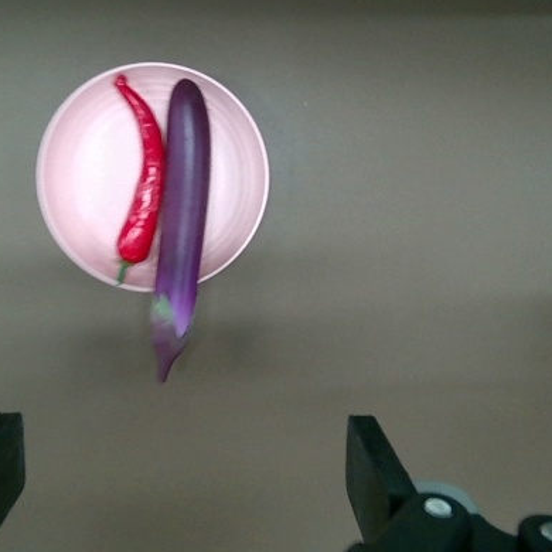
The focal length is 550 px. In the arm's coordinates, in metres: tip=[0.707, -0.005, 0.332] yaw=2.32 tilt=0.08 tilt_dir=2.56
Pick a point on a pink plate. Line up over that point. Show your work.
Pink plate: pixel (91, 152)
Where the gripper would land: (184, 271)
Offset right in the picture ≈ -0.080 m
Offset up in the picture ≈ 0.100 m
Picture right, in the arm's axes = (cos(yaw), sin(yaw)) = (cos(2.32), sin(2.32)) = (-0.681, 0.732)
Picture up, in the arm's axes = (-sin(yaw), cos(yaw)) = (-0.732, -0.681)
Move = offset right × picture right + offset up × picture up = -0.080 × (-0.681, 0.732) + 0.100 × (-0.732, -0.681) = (-0.019, -0.127) m
New position = tip + move = (0.707, -0.005) + (-0.019, -0.127) = (0.688, -0.132) m
Distance to move = √((-0.019)² + (-0.127)²) = 0.128 m
Lined up already (within 0.02 m)? 0.128 ≥ 0.02, so no
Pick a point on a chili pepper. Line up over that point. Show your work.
Chili pepper: pixel (138, 234)
Where the gripper would land: (184, 271)
Offset right in the picture ≈ -0.039 m
Offset up in the picture ≈ 0.029 m
Picture right, in the arm's axes = (cos(yaw), sin(yaw)) = (cos(2.32), sin(2.32)) = (-0.681, 0.732)
Picture up, in the arm's axes = (-sin(yaw), cos(yaw)) = (-0.732, -0.681)
Move = offset right × picture right + offset up × picture up = -0.039 × (-0.681, 0.732) + 0.029 × (-0.732, -0.681) = (0.005, -0.048) m
New position = tip + move = (0.707, -0.005) + (0.005, -0.048) = (0.712, -0.053) m
Distance to move = √(0.005² + (-0.048)²) = 0.048 m
Lined up already (within 0.02 m)? 0.048 ≥ 0.02, so no
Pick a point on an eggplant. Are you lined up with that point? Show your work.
Eggplant: pixel (187, 159)
Where the gripper would land: (184, 271)
Offset right in the picture ≈ 0.005 m
Offset up in the picture ≈ 0.091 m
Picture right, in the arm's axes = (cos(yaw), sin(yaw)) = (cos(2.32), sin(2.32)) = (-0.681, 0.732)
Picture up, in the arm's axes = (-sin(yaw), cos(yaw)) = (-0.732, -0.681)
Move = offset right × picture right + offset up × picture up = 0.005 × (-0.681, 0.732) + 0.091 × (-0.732, -0.681) = (-0.070, -0.058) m
New position = tip + move = (0.707, -0.005) + (-0.070, -0.058) = (0.637, -0.063) m
Distance to move = √((-0.070)² + (-0.058)²) = 0.091 m
Lined up (within 0.02 m)? 0.091 ≥ 0.02, so no
